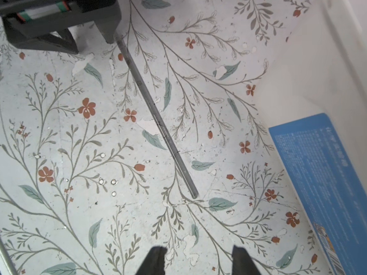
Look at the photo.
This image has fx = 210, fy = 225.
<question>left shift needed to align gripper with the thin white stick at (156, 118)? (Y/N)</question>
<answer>Y</answer>
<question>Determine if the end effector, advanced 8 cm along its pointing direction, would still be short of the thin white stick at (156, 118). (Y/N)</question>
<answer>Y</answer>
